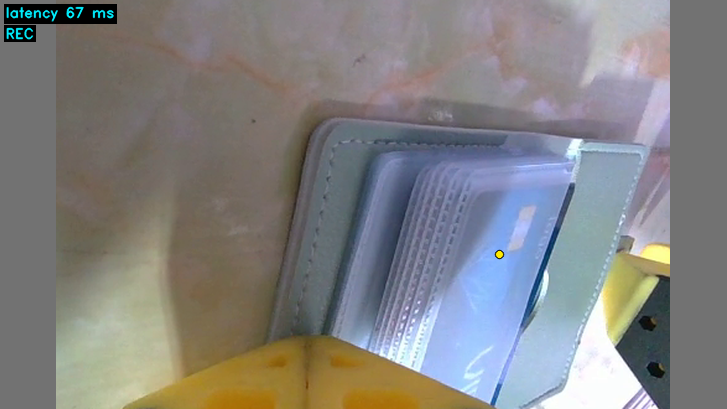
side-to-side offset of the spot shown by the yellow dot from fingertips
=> 4.2 cm right.
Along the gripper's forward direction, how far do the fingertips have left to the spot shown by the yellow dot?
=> 1.7 cm.
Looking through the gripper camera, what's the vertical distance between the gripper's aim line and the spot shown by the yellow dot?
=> 0.6 cm up.
